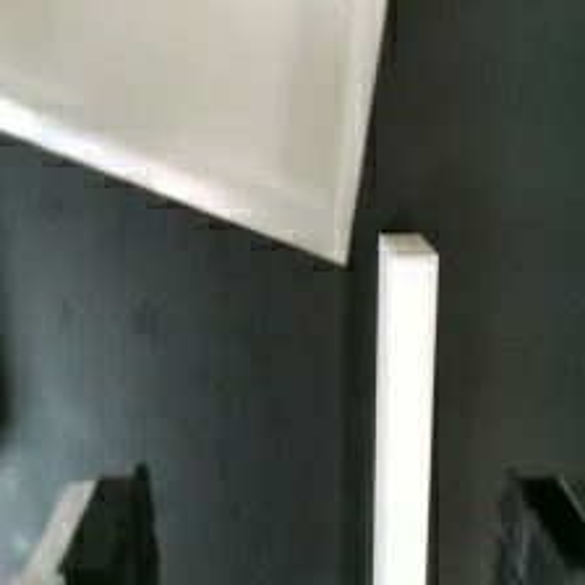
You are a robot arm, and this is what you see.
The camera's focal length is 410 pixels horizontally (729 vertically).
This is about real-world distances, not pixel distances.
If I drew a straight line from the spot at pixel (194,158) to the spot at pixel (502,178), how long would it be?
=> About 6.2 in.
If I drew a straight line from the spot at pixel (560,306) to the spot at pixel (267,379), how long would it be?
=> About 6.3 in.
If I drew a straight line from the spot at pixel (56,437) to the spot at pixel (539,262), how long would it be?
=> About 10.5 in.
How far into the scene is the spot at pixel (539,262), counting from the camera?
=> About 8.6 in.
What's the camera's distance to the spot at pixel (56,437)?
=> About 9.0 in.
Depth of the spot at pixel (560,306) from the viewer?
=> About 8.8 in.
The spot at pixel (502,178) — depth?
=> About 8.4 in.
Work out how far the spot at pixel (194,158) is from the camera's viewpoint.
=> About 8.2 in.
